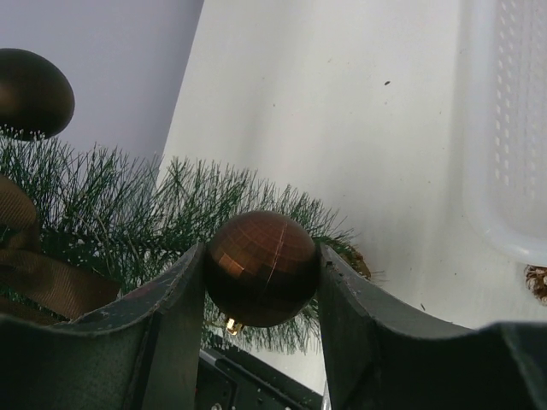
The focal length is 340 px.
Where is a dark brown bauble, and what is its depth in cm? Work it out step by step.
Pixel: (261, 268)
Edges: (225, 313), (297, 224)
Size in pixels = sqrt((297 - 225)^2 + (313 - 224)^2) = 114 px
Actual size: about 4.4 cm
Distance from the camera = focal length * actual size / size in pixels = 340 * 4.4 / 114 = 13.1 cm
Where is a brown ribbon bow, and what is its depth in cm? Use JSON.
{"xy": [71, 290], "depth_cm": 14.8}
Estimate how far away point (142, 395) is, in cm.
6.5
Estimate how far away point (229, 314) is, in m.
0.129
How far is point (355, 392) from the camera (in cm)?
7.8
